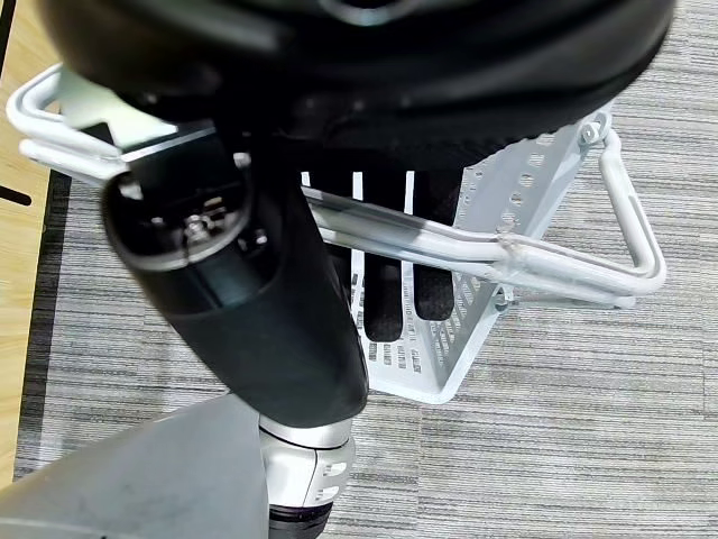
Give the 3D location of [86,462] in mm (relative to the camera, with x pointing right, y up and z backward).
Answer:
(-79, -53, -98)

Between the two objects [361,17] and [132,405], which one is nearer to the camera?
[361,17]

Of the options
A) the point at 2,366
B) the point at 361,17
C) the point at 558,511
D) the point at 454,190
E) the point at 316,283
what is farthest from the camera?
the point at 558,511

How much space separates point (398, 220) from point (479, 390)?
1.943ft

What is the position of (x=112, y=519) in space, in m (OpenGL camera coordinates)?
(-0.062, -0.060, -0.084)

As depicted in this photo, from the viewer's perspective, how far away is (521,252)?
99mm

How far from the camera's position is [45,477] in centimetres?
8.9

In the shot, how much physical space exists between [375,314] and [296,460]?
0.455ft

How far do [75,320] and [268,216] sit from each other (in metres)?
0.768

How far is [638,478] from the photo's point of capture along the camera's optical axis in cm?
59.1

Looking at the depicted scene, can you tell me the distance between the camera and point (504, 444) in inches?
23.60

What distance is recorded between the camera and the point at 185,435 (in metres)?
0.130

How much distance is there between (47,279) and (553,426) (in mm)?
960

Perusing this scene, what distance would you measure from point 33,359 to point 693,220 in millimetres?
1247

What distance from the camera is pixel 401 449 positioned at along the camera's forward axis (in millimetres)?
599

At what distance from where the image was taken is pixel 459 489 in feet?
1.942

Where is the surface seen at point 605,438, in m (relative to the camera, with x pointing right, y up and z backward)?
(0.429, -0.279, -0.599)

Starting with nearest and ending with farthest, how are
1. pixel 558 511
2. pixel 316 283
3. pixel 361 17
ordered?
pixel 361 17 < pixel 316 283 < pixel 558 511

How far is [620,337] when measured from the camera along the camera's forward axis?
61.6cm

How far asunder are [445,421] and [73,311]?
2.323ft

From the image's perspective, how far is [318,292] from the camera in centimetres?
6.7

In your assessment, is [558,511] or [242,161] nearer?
[242,161]

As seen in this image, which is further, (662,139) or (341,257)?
(662,139)
